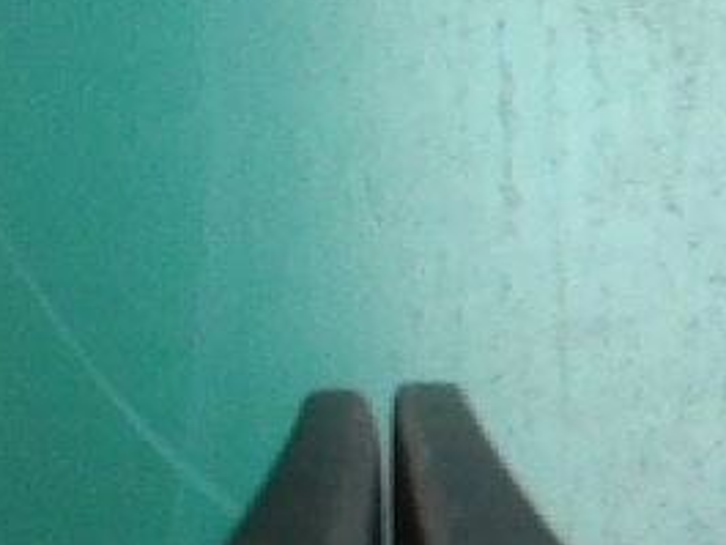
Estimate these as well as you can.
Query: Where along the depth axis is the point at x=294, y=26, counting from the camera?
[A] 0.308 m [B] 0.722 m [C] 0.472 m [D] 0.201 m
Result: A
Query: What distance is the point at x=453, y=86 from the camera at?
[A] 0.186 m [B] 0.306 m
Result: B
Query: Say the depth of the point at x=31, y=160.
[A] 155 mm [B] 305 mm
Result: B
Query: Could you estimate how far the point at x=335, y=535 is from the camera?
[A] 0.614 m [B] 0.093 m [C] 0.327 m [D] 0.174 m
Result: B
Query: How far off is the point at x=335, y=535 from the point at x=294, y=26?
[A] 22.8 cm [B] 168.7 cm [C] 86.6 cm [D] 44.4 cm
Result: A
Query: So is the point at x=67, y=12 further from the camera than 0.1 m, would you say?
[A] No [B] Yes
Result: B
